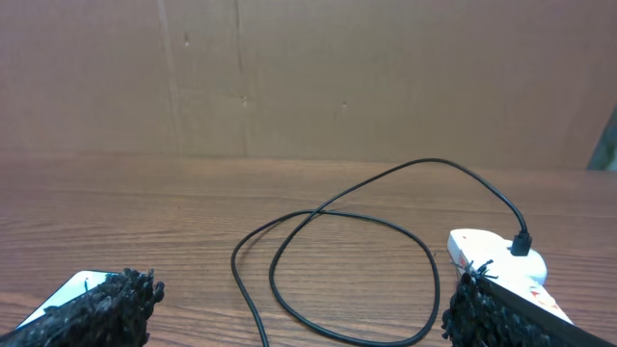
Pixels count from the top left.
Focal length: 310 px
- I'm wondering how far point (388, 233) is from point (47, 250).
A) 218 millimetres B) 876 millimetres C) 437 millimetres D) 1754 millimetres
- C) 437 millimetres
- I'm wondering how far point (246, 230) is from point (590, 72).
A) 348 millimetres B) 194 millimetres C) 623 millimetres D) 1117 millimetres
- C) 623 millimetres
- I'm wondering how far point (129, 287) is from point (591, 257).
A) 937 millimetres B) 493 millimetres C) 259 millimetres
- B) 493 millimetres
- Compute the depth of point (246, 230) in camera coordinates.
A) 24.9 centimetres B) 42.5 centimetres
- B) 42.5 centimetres
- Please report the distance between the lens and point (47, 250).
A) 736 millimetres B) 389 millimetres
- B) 389 millimetres
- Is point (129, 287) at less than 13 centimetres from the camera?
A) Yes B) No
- A) Yes
